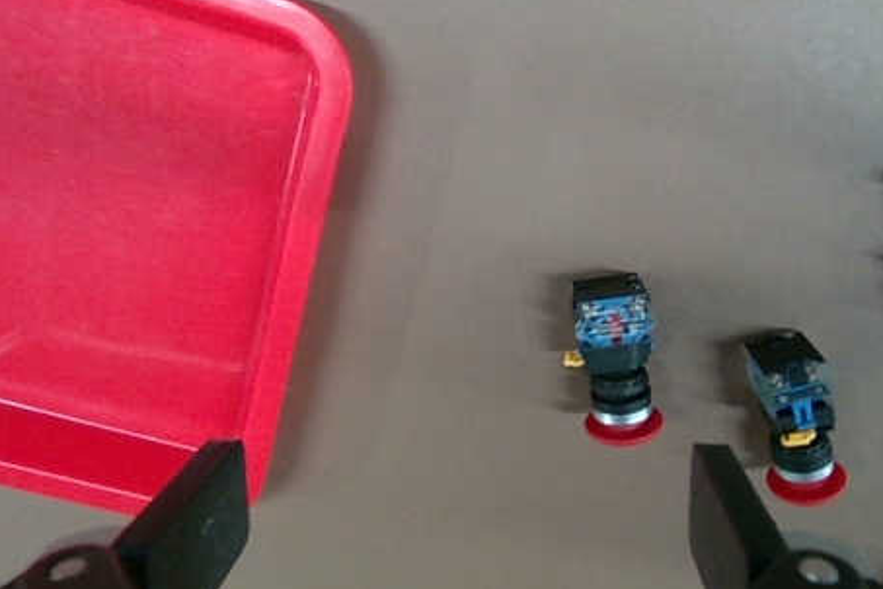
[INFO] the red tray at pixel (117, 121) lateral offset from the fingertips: Left by 175mm.
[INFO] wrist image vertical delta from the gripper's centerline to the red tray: Up by 83mm.
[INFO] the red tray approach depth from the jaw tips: 191mm.
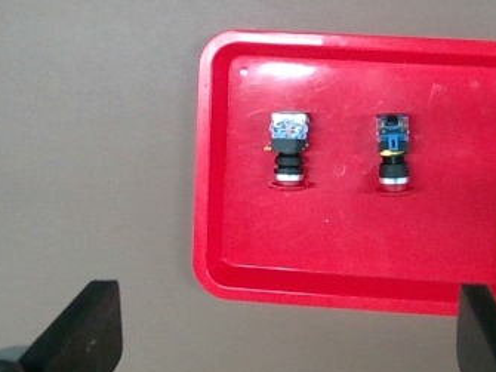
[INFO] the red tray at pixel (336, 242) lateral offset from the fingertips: Right by 21mm.
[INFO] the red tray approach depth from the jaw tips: 411mm.
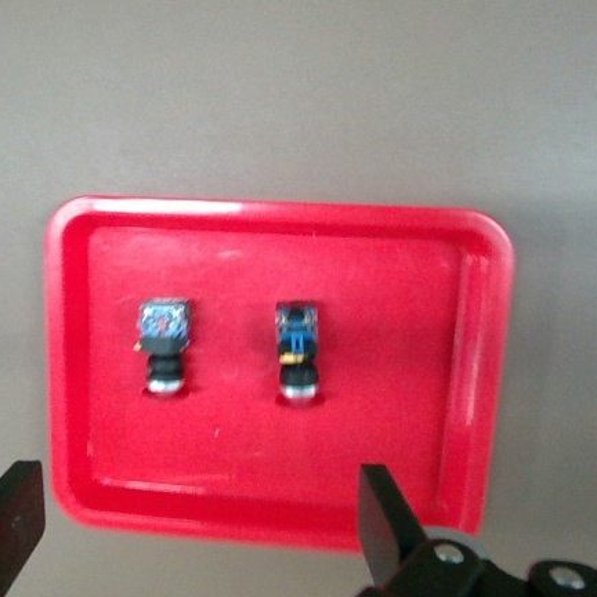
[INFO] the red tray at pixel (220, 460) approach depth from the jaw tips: 269mm.
